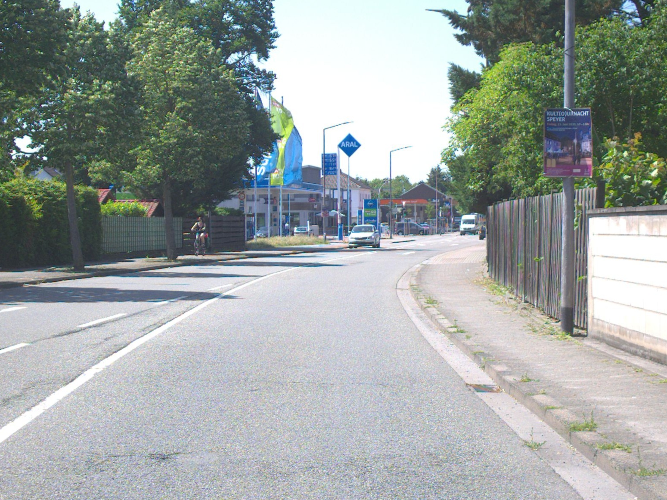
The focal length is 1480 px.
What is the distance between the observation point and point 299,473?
894cm

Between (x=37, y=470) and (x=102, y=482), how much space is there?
2.01 feet

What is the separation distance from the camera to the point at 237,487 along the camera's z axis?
28.0ft

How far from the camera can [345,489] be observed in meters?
8.53

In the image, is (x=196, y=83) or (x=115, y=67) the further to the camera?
(x=196, y=83)

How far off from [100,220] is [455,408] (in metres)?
41.6

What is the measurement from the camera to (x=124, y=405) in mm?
12201

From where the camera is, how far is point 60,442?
33.1 ft

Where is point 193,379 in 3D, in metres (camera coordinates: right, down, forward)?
(-1.36, 1.25, 14.27)

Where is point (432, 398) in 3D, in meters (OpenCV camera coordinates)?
(0.87, 1.31, 13.08)

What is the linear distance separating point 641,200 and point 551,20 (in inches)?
709

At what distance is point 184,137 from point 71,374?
127 feet

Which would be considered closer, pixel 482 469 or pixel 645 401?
pixel 482 469

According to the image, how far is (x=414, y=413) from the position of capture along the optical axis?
12.0 metres

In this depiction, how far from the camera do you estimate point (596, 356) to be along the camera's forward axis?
16.0m

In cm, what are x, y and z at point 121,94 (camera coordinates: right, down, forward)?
(-596, -435, 4126)

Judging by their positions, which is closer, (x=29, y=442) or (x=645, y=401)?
(x=29, y=442)

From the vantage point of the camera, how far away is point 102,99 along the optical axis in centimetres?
4134

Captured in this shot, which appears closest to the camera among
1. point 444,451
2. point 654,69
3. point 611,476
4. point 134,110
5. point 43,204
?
point 611,476

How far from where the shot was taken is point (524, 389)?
43.5 ft

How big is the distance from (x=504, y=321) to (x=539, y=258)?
13.4ft

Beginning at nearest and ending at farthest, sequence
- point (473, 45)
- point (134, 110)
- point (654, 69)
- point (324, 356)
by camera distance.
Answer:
point (324, 356), point (654, 69), point (473, 45), point (134, 110)

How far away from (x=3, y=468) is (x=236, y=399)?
3.78 metres
